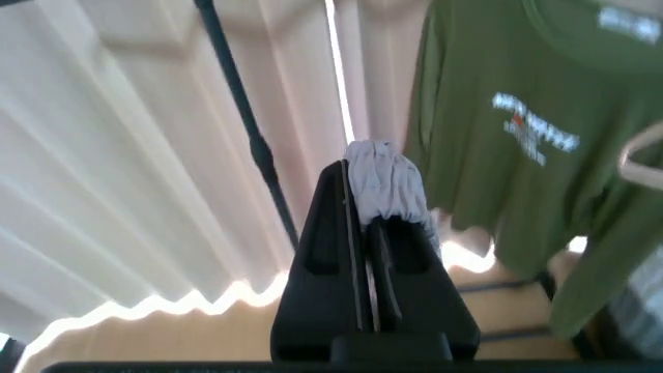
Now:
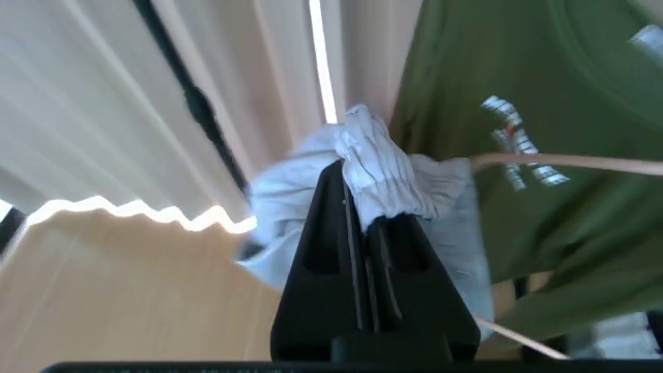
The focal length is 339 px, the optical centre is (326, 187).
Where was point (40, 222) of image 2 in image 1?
[40, 351]
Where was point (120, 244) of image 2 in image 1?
[138, 348]
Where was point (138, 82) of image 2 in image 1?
[178, 156]
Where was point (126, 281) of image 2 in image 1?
out of view
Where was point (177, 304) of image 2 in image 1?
out of view
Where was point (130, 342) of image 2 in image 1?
out of view
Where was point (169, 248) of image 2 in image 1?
[193, 338]
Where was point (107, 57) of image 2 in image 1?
[153, 137]
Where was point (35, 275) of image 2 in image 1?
out of view
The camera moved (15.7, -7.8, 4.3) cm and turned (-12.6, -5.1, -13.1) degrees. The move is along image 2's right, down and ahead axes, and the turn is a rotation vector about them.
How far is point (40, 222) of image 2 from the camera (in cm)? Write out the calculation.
Match in image 1: (40, 351)
Lens distortion: small
With the camera's turn undone = (40, 351) rotated by (12.6, 5.1, 13.1) degrees = (84, 204)
Parallax in x = 84 - 40 = 44 px
Pixels from centre = 84 - 326 = -242 px
Depth = (focal length × move right - pixels from centre × move ahead) / parallax = (339 × 15.7 - (-242) × 4.3) / 44 = (5322.3 - (-1040.6)) / 44 = 6362.9 / 44 = 144.6 cm
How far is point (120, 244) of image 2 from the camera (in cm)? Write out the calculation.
Match in image 1: (138, 348)
Lens distortion: small
With the camera's turn undone = (138, 348) rotated by (12.6, 5.1, 13.1) degrees = (165, 222)
Parallax in x = 165 - 120 = 45 px
Pixels from centre = 165 - 326 = -161 px
Depth = (focal length × move right - pixels from centre × move ahead) / parallax = (339 × 15.7 - (-161) × 4.3) / 45 = (5322.3 - (-692.3)) / 45 = 6014.6 / 45 = 133.7 cm
